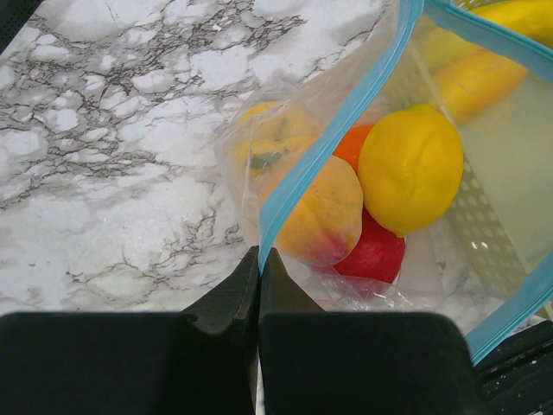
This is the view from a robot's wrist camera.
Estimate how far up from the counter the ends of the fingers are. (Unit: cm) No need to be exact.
~18 cm.
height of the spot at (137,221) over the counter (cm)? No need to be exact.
~0 cm.
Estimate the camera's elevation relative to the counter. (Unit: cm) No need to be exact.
~33 cm.
